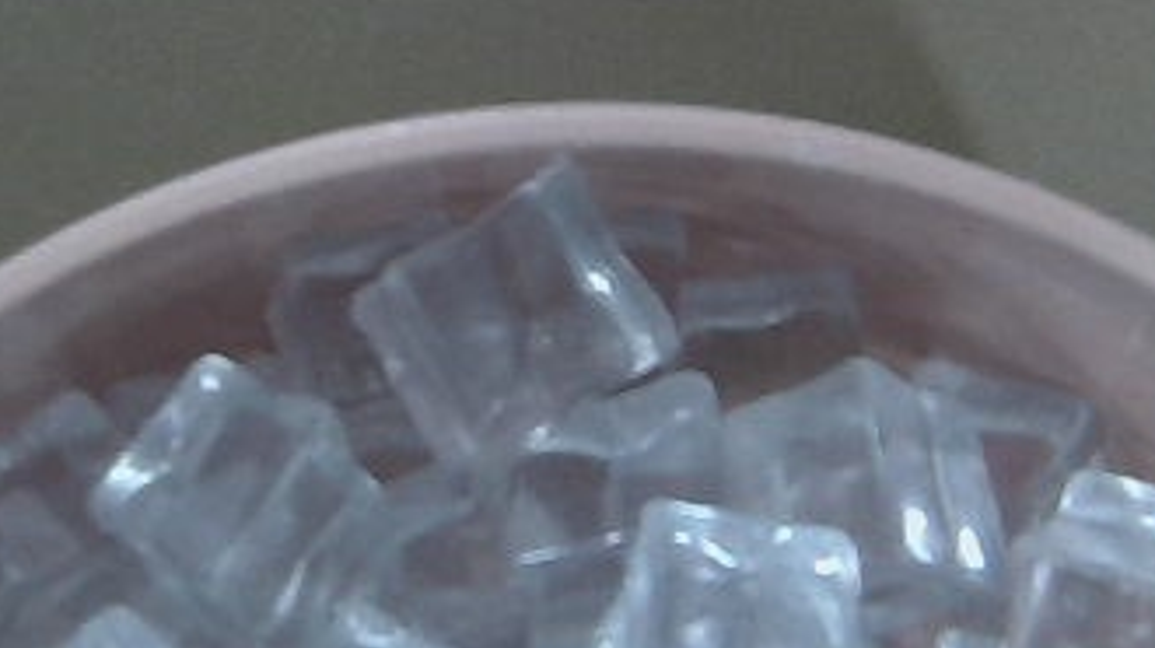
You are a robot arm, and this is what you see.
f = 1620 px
the ice at [523, 316] span across	1.1 inches
lens-to-ice at [523, 316] distance	6.8 inches
